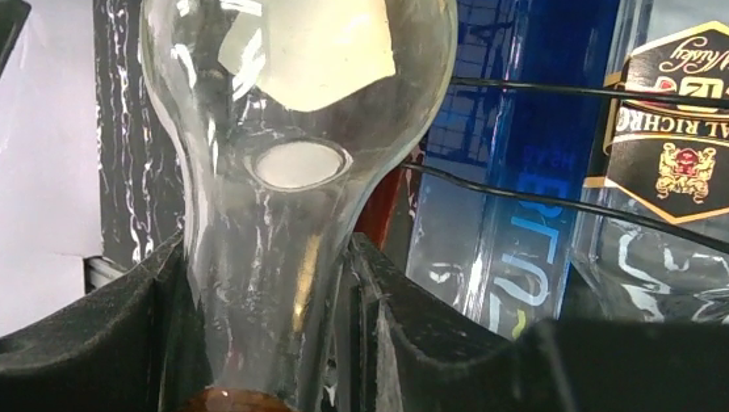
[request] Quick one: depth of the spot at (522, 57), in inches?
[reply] About 10.3 inches.
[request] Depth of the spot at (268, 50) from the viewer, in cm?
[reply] About 9.5 centimetres.
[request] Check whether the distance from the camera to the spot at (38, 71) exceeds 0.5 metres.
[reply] Yes.
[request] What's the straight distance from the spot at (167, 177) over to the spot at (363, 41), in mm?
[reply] About 596 millimetres.
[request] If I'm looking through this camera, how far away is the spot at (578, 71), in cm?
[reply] About 26.0 centimetres.
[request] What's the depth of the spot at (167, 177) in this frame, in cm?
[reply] About 64.7 centimetres.
